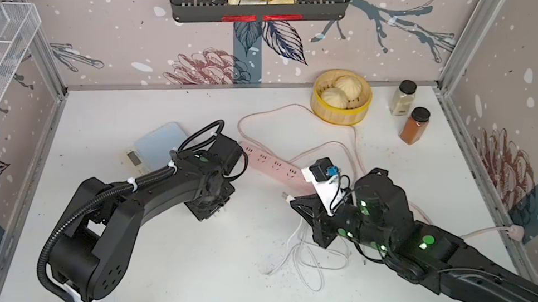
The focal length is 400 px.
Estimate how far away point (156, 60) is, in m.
1.220
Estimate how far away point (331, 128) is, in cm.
113.2
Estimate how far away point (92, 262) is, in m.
0.489
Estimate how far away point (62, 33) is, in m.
1.129
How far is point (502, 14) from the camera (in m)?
1.020
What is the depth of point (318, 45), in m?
1.199
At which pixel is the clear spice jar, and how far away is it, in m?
(401, 105), 1.120 m
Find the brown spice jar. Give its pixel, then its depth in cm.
(412, 130), 106.7 cm
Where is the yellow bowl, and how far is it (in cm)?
(342, 98), 111.6 cm
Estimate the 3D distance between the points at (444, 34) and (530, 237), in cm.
58.0
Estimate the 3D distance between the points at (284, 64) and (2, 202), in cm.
84.6
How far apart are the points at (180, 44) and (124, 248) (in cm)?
76.7
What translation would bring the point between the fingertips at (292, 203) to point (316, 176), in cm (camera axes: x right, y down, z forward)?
2.5, -6.7, -10.3
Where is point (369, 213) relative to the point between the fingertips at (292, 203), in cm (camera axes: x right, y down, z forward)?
8.9, -2.1, -17.6
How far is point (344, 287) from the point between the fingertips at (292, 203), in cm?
24.8
